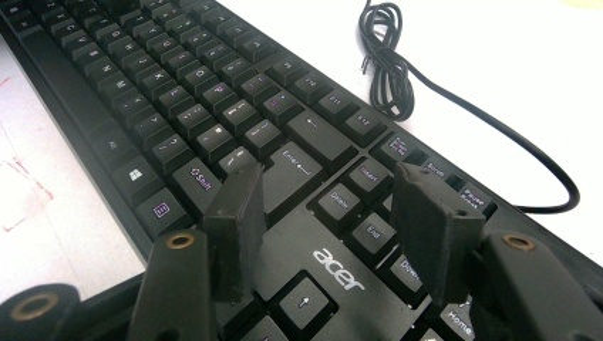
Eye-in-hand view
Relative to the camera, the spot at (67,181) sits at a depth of 6.3 in.
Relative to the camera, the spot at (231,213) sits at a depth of 2.8 in.
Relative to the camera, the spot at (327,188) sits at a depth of 5.3 in.
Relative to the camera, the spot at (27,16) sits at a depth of 8.3 in.
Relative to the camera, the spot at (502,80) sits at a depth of 8.1 in.
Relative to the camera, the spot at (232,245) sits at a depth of 2.8 in.
